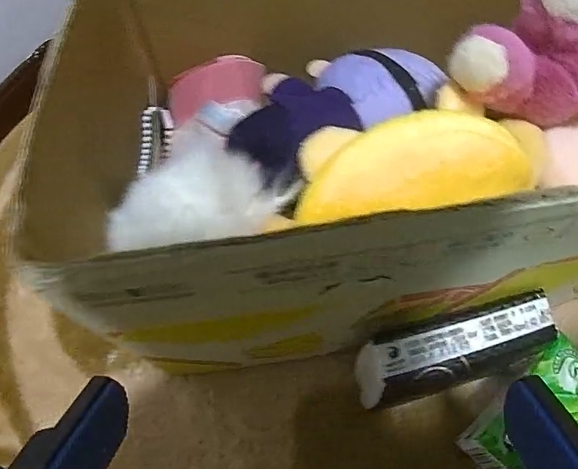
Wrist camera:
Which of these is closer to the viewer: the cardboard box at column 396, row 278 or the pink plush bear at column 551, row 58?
The cardboard box
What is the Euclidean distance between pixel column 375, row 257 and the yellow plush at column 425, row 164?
About 5.1 centimeters
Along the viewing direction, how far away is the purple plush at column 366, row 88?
About 16.9 centimeters
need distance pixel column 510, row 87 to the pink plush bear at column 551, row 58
About 2.0 centimeters
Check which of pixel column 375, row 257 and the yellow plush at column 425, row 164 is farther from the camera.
The yellow plush at column 425, row 164
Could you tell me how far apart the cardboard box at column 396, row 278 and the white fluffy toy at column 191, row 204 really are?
About 6.0 centimeters
